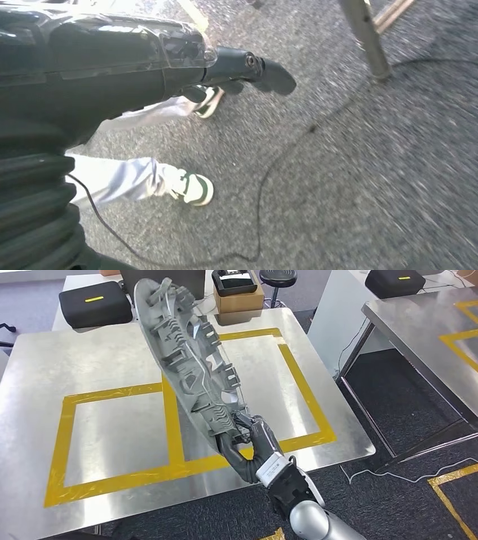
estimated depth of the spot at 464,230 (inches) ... 7
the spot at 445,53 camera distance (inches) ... 8
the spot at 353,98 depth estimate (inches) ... 10
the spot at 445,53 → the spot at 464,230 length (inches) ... 6
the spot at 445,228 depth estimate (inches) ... 7
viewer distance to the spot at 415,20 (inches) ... 9
